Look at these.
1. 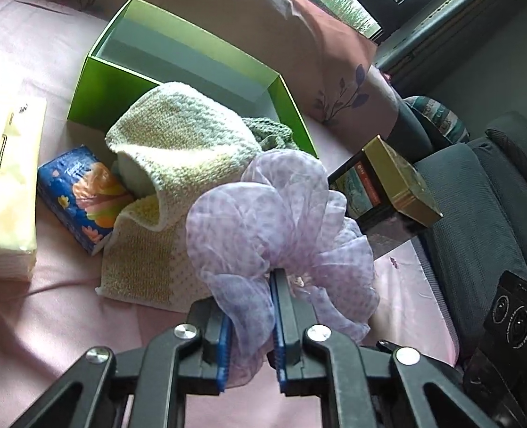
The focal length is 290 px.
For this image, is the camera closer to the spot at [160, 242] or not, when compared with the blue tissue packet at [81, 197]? nope
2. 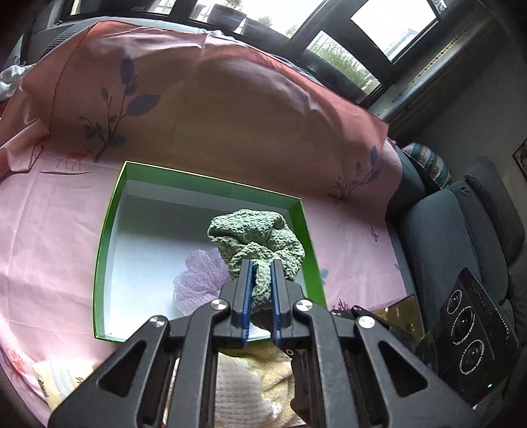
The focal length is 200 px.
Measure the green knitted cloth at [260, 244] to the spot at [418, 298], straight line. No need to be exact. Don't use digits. thirty-three inches
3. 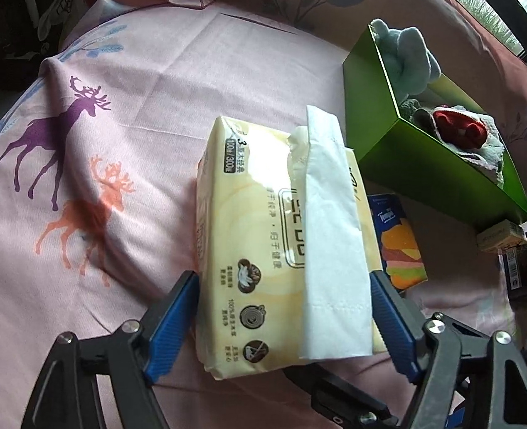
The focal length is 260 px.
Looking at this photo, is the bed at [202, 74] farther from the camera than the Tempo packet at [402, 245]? yep
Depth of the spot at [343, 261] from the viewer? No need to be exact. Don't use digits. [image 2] sixteen inches
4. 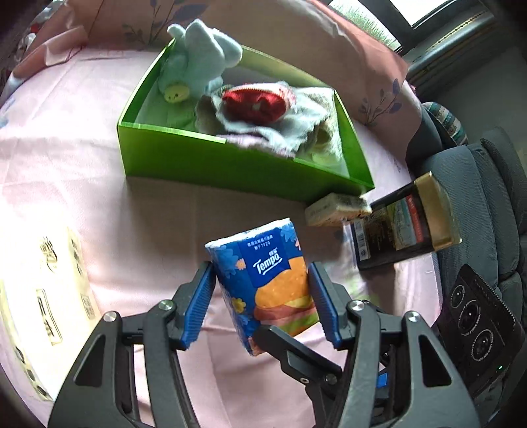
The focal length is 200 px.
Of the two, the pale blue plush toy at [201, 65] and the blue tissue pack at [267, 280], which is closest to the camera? the blue tissue pack
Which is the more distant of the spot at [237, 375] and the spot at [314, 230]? the spot at [314, 230]
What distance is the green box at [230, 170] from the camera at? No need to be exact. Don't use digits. seven inches
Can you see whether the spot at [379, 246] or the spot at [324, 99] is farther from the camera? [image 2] the spot at [379, 246]
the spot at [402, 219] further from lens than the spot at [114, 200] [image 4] yep
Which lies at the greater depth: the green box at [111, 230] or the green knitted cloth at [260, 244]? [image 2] the green box
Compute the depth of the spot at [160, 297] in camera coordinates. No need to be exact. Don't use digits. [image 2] eight inches
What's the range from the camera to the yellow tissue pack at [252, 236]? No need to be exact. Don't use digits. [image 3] four inches
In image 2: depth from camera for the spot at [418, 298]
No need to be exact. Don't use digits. twenty-four inches
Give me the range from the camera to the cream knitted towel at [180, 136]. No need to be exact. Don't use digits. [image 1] seven inches
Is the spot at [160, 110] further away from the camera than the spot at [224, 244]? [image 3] yep
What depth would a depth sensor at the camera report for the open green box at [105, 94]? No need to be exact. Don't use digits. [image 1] eight inches
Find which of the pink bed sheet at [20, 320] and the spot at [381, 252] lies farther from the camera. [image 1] the spot at [381, 252]
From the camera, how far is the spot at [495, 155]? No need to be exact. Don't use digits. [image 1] thirty-four inches
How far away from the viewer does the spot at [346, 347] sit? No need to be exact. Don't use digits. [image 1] three inches
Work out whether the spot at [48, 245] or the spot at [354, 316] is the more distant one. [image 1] the spot at [48, 245]
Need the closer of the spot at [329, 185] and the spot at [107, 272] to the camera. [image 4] the spot at [107, 272]
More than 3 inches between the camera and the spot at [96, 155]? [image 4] yep
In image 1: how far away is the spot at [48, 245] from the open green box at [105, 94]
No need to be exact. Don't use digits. five inches
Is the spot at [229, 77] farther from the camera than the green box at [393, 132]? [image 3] yep
